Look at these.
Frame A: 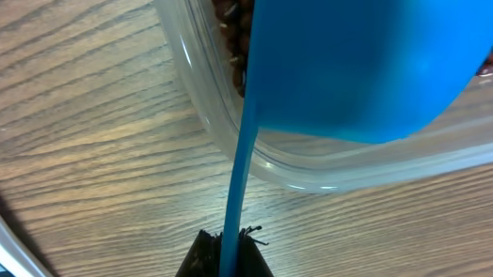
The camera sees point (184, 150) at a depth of 17.4 centimeters.
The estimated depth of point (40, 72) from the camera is 15.1 centimeters.
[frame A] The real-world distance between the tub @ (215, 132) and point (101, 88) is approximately 6.5 centimeters.
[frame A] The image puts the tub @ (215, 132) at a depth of 17.0 centimeters.
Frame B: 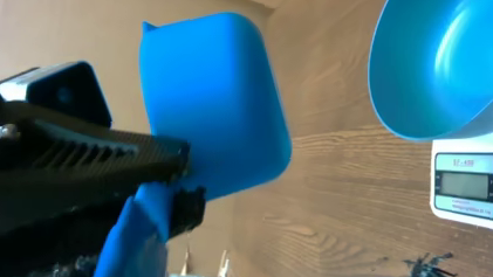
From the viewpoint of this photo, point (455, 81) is 34.1 centimeters away.
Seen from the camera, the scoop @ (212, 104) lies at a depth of 13.2 centimeters.
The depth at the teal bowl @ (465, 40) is 33.4 centimeters.
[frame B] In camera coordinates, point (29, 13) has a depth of 83.0 centimeters.
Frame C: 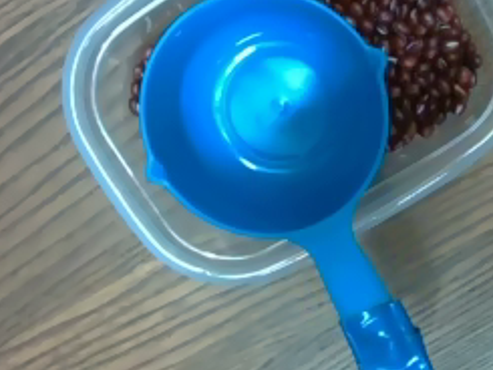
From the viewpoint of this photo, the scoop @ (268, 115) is 27.3 centimeters away.
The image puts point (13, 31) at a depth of 31.7 centimeters.
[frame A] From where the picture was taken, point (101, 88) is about 15.6 centimeters away.
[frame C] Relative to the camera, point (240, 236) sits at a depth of 25.7 centimeters.
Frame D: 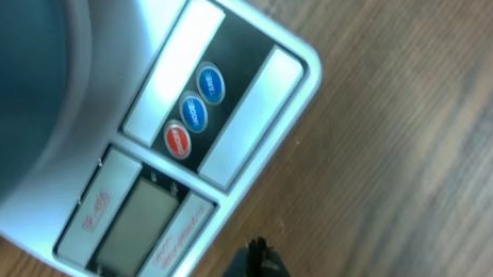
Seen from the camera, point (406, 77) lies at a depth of 15.0 centimeters.
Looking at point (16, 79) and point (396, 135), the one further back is point (396, 135).
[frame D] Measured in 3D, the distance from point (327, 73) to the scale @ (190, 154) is 7.1 centimeters.
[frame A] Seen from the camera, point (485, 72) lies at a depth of 15.6 centimeters.
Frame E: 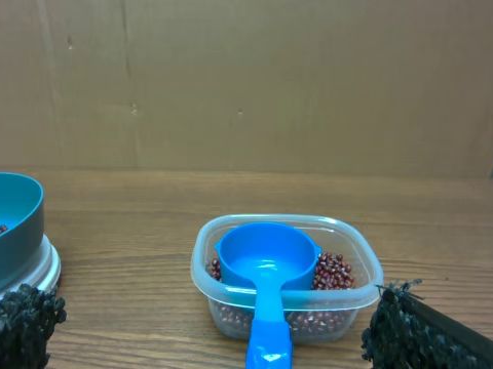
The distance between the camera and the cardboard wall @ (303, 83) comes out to 57.8 centimeters.
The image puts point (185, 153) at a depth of 62.4 centimeters.
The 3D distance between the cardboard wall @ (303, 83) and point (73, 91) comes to 40.6 centimeters.
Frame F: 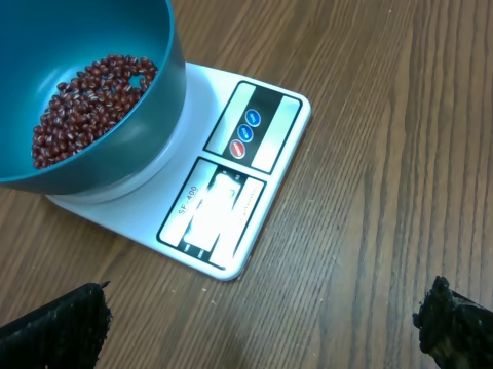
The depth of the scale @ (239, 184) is 24.1 centimeters.
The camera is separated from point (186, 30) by 34.1 centimeters.
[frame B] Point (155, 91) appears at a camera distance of 13.5 centimeters.
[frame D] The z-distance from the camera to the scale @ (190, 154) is 15.2 centimeters.
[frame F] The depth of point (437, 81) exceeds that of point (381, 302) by 5.2 centimeters.
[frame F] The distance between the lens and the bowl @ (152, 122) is 19.4 centimeters.
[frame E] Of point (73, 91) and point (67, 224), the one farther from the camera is point (73, 91).
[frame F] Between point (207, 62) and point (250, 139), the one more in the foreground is point (250, 139).
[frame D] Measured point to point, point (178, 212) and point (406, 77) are 11.9 centimeters apart.
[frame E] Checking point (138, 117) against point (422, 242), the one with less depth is point (422, 242).
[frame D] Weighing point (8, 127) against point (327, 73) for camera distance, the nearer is point (8, 127).
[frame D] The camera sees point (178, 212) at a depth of 16.0 centimeters.
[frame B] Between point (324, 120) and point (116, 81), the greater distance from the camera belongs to point (116, 81).
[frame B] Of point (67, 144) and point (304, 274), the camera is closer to point (67, 144).
